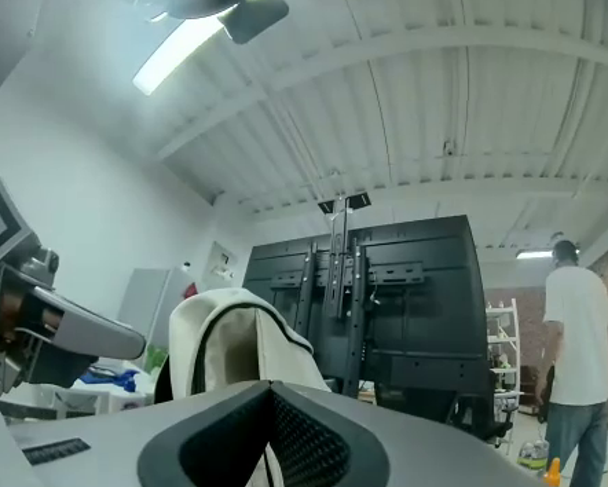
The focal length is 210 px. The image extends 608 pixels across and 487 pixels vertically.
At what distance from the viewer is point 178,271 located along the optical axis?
150.6 centimetres

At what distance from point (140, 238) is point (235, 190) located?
1.47 metres

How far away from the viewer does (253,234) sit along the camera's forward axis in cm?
327.9

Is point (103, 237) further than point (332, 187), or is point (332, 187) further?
point (332, 187)

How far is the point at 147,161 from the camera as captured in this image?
1965mm

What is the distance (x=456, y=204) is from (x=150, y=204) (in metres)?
3.84

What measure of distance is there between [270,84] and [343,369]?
6.516ft

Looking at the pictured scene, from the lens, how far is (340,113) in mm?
1851

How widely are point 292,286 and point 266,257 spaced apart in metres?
0.40

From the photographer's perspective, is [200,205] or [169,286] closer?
[169,286]

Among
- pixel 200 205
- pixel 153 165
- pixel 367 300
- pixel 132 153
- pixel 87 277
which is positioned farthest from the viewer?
pixel 200 205

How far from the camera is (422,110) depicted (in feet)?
5.57

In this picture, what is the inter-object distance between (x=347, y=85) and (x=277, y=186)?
1.50 meters

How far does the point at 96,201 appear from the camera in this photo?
1403mm

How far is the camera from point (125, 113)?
1.66 m

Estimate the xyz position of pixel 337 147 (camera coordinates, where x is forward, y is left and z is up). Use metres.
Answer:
(2.196, -0.373, 1.029)

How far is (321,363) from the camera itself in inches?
28.77

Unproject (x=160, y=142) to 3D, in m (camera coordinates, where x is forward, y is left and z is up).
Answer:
(2.073, 1.676, 1.289)

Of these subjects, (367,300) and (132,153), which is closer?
(367,300)

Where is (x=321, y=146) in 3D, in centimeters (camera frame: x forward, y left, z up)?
(220.1, -19.9, 104.8)

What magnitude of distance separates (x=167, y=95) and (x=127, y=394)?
2.45 m

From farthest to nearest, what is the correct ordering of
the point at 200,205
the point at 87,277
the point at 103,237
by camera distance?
the point at 200,205 → the point at 103,237 → the point at 87,277

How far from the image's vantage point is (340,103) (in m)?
1.77
